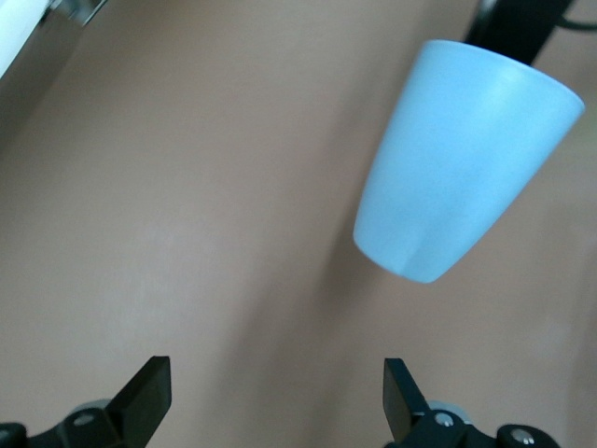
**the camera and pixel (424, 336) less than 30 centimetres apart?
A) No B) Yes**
A) No

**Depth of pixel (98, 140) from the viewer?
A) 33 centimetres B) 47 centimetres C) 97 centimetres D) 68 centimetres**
B) 47 centimetres

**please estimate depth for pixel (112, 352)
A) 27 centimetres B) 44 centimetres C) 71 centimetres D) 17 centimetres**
B) 44 centimetres

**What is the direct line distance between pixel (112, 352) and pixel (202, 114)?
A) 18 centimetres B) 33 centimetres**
B) 33 centimetres

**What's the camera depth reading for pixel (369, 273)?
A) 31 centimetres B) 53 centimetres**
B) 53 centimetres

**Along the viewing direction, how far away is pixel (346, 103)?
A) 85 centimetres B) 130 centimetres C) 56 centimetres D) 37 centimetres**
C) 56 centimetres

